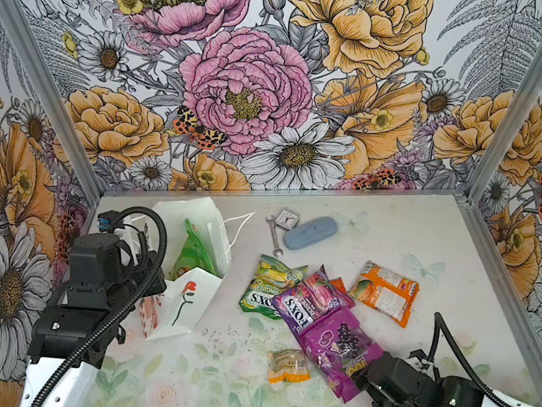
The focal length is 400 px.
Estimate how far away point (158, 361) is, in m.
0.891
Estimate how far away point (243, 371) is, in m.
0.881
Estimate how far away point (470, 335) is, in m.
0.946
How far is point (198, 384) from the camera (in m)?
0.863
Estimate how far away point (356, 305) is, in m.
0.968
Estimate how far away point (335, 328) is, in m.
0.876
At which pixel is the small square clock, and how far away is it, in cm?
(287, 220), 114.0 cm
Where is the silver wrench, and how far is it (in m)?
(271, 221), 1.156 m
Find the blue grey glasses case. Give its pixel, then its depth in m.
(310, 233), 1.103 m
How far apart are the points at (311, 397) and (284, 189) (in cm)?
64.5
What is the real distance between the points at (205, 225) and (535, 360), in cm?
82.6
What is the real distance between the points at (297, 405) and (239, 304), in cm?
27.0
